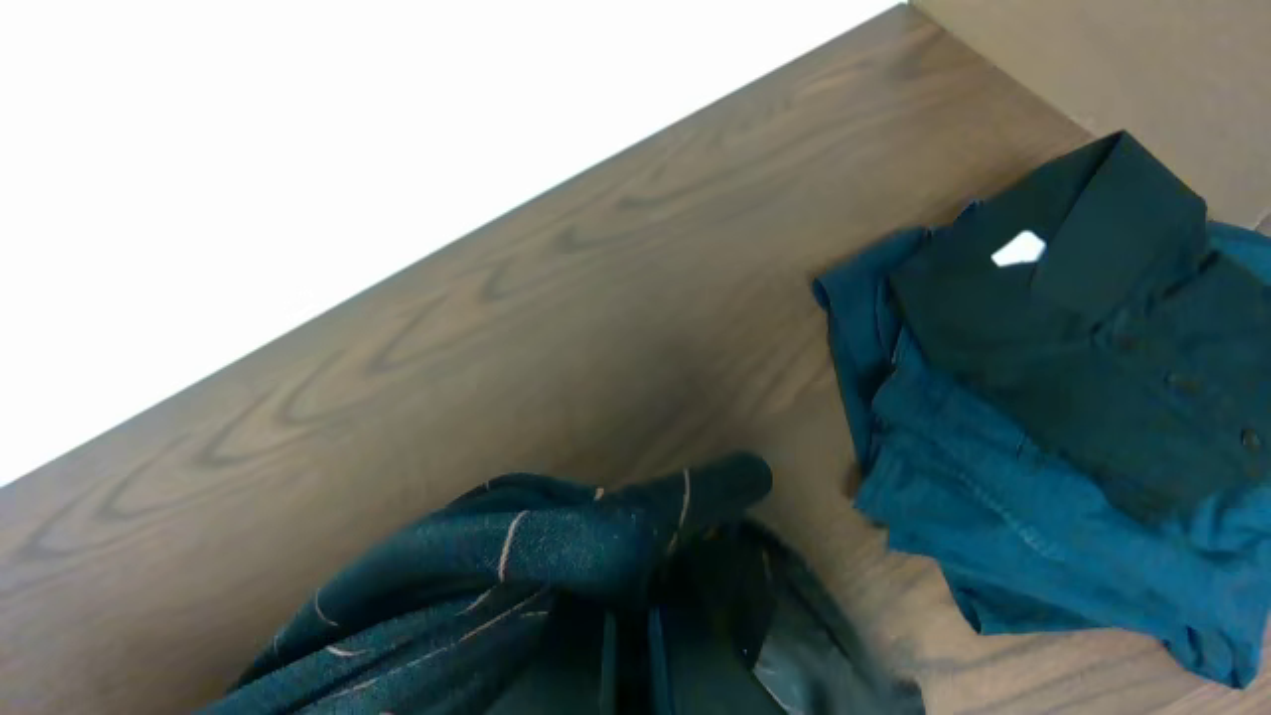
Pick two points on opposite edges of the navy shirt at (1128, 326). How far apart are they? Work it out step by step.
Actual size: about 15.7 cm
Opposite edges: (1026, 428), (1209, 246)
Apparent size = sqrt((1209 - 1026)^2 + (428 - 246)^2) = 258 px
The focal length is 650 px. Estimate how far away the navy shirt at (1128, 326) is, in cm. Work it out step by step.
Distance = focal length * actual size / apparent size = 650 * 15.7 / 258 = 39.6 cm
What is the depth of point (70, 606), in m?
0.606
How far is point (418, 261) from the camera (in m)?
0.703
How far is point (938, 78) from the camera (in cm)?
64.5
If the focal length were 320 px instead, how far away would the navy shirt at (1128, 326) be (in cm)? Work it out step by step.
Distance = focal length * actual size / apparent size = 320 * 15.7 / 258 = 19.5 cm
